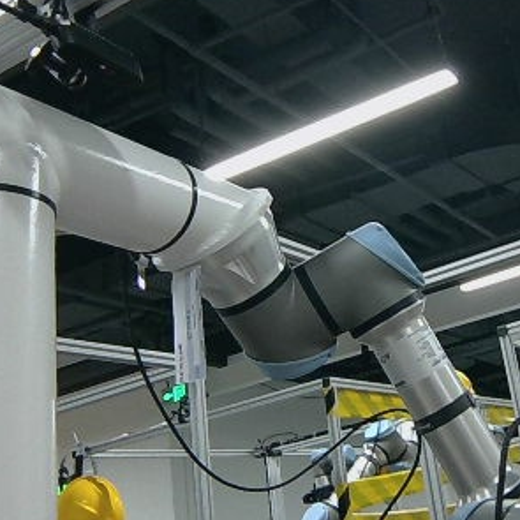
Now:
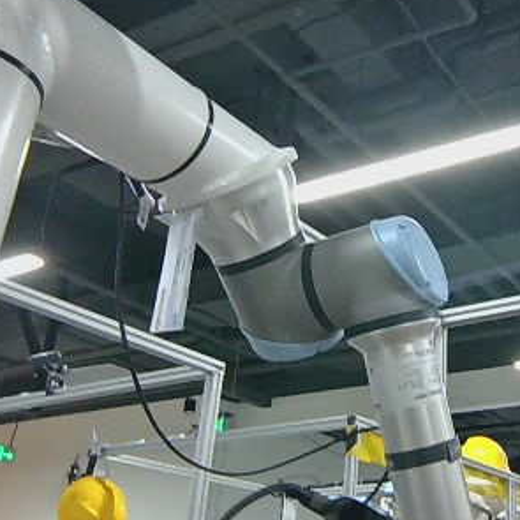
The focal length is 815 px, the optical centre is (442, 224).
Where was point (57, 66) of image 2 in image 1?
[60, 179]
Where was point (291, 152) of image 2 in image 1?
[265, 194]
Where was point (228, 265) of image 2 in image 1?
[228, 307]
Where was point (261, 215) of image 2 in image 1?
[252, 260]
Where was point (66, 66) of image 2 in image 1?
[67, 176]
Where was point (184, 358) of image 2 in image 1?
[163, 361]
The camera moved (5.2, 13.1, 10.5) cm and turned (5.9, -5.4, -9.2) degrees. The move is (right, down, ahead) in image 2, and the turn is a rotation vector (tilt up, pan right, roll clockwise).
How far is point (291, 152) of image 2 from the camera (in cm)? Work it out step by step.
Same point in image 1: (265, 194)
Lens distortion: small
Without the rotation = (265, 194) rotated by (-5.9, 5.4, 9.2) degrees = (344, 256)
Parallax in y = 256 - 152 = 104 px
Pixels from centre = 256 - 224 = 32 px
Depth = (focal length · move down - pixels from centre · move ahead) / parallax = (815 · 13.1 - 32 · 10.5) / 104 = (10676.5 - 336) / 104 = 10340.5 / 104 = 99.4 cm
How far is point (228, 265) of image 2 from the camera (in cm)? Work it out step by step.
Same point in image 1: (228, 307)
Lens distortion: small
Without the rotation = (228, 307) rotated by (-5.9, 5.4, 9.2) degrees = (289, 361)
Parallax in y = 361 - 265 = 96 px
Pixels from centre = 361 - 224 = 137 px
Depth = (focal length · move down - pixels from centre · move ahead) / parallax = (815 · 13.1 - 137 · 10.5) / 96 = (10676.5 - 1438.5) / 96 = 9238 / 96 = 96.2 cm
